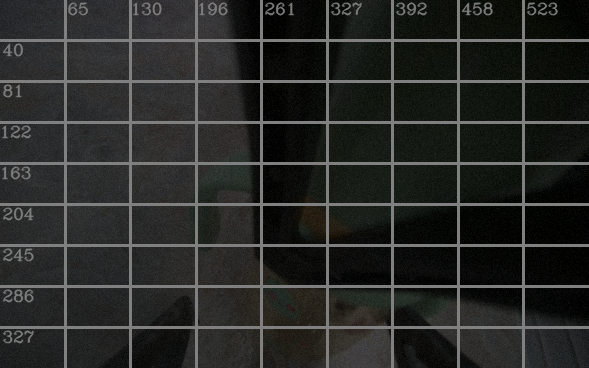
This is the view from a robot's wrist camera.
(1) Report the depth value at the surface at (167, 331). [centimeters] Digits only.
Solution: 7.4
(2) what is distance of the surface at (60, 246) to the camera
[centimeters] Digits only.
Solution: 12.4
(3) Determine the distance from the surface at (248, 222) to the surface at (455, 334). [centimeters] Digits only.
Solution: 17.1
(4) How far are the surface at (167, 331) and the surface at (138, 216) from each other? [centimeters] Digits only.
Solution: 9.8
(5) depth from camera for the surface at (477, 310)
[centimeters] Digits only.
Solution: 16.4
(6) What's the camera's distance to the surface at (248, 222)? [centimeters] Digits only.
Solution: 16.2
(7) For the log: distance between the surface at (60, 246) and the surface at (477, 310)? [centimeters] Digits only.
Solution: 29.7
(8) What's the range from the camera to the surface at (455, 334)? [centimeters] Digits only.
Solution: 14.9
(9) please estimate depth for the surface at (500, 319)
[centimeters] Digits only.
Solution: 16.5
